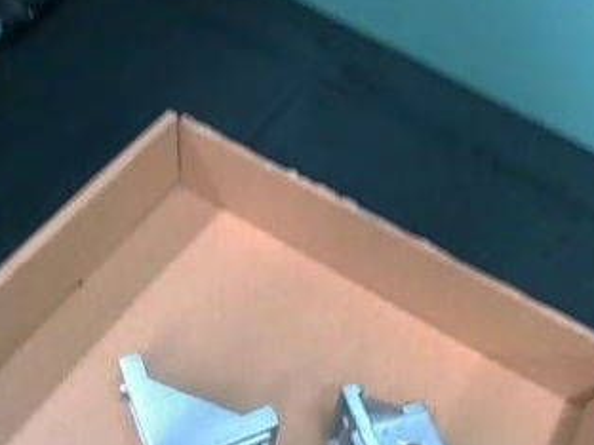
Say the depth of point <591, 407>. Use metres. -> 0.283 m
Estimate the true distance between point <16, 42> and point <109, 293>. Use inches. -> 6.3 in
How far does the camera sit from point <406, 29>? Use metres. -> 0.745 m
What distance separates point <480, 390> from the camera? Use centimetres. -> 28.9 cm
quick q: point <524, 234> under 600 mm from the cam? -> yep
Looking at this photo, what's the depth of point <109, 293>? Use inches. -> 11.5 in
